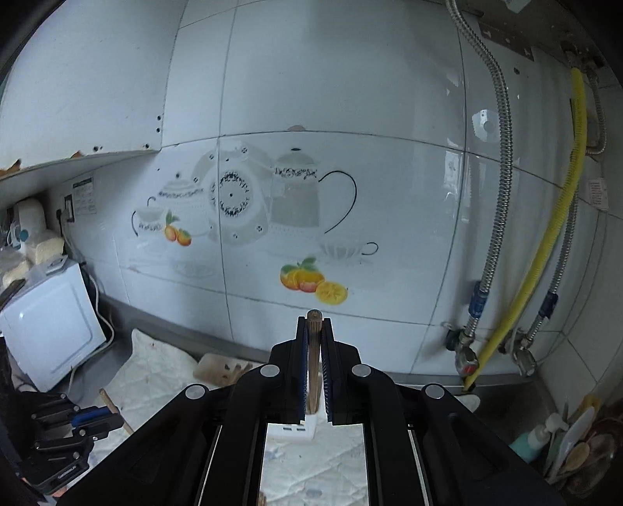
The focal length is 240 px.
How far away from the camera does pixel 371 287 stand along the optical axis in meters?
0.324

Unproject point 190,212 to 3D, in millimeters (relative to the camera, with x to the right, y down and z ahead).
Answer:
(-192, -84, 344)

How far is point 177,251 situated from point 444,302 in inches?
17.43

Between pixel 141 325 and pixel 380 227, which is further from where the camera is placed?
pixel 141 325

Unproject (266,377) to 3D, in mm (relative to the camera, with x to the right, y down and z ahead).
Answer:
(-15, 39, 75)

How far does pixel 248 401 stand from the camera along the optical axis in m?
0.064

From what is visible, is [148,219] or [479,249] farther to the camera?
[148,219]

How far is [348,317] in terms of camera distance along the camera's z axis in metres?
0.350

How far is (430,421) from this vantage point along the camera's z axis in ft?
0.178

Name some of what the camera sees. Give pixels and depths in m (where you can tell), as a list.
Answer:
- yellow hose (533, 272)
- white appliance (51, 326)
- holder (217, 370): 0.351 m

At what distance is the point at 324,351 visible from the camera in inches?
3.77

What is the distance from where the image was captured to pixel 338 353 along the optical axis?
93 mm

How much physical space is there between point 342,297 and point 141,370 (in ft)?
1.661

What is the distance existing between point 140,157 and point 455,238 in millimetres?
532

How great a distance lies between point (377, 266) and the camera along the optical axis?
0.311m

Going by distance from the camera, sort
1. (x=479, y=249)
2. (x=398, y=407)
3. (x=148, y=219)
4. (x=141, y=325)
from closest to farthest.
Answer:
(x=398, y=407) → (x=479, y=249) → (x=148, y=219) → (x=141, y=325)

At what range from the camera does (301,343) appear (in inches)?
3.83

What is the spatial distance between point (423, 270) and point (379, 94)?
0.770ft
